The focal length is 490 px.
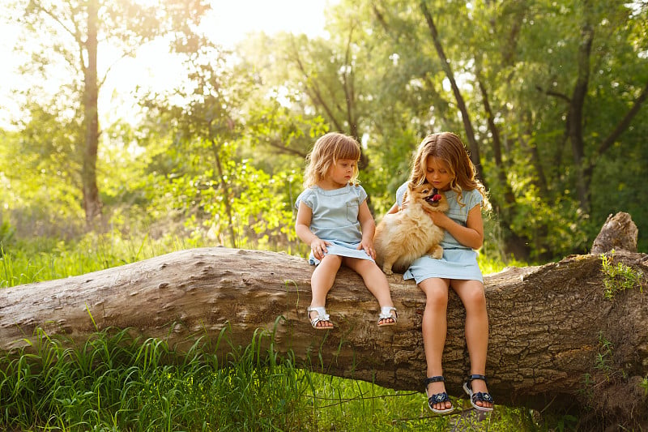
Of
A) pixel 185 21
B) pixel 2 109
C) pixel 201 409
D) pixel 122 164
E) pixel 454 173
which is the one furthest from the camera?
pixel 122 164

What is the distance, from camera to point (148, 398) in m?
3.00

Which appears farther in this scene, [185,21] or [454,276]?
[185,21]

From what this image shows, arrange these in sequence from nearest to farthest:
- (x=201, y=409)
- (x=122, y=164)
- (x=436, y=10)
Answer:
(x=201, y=409)
(x=436, y=10)
(x=122, y=164)

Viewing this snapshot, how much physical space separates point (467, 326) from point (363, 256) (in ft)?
2.68

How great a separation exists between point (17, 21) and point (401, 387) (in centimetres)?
1505

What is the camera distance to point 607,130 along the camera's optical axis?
16078mm

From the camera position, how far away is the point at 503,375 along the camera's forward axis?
3293mm

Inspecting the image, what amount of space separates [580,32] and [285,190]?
25.9ft

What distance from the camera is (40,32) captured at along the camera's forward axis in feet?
46.5

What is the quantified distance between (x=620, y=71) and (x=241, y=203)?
11.6 metres

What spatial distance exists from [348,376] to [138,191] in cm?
2164

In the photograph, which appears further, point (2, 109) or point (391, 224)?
point (2, 109)

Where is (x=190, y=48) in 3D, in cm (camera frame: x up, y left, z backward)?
(257, 204, -748)

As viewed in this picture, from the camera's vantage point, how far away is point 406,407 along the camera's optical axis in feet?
12.4

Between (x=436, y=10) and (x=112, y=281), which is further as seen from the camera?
(x=436, y=10)

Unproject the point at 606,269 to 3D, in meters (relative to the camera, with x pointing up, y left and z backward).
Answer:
(-0.37, -1.97, -3.40)

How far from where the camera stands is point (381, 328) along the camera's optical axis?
3188mm

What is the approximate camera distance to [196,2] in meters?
7.45

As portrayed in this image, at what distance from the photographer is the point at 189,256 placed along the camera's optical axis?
3449 mm

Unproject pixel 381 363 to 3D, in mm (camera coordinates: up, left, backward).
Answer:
(-973, -382, -3223)

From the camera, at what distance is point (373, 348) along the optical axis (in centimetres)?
320

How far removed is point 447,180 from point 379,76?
35.6ft
